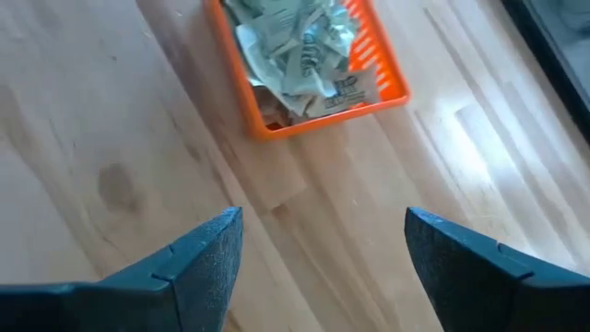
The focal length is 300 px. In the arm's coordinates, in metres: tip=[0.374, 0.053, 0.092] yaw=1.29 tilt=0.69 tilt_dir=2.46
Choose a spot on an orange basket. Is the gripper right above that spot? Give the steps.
Orange basket: pixel (371, 51)
Spot straight below the gripper: (266, 232)
Error right in the picture ≈ 0.061 m
Error up in the picture ≈ 0.126 m
Picture right, in the arm's axes = (cos(yaw), sin(yaw)) = (cos(1.29), sin(1.29)) = (0.277, 0.961)
Picture up, in the arm's axes = (-sin(yaw), cos(yaw)) = (-0.961, 0.277)
Move = error right × picture right + error up × picture up = 0.061 × (0.277, 0.961) + 0.126 × (-0.961, 0.277) = (-0.104, 0.094) m
Goal = tip + move = (0.374, 0.053) + (-0.104, 0.094) = (0.270, 0.147) m
Length of the move = √((-0.104)² + 0.094²) = 0.140 m
Lined up (within 0.02 m)? 0.140 ≥ 0.02, so no
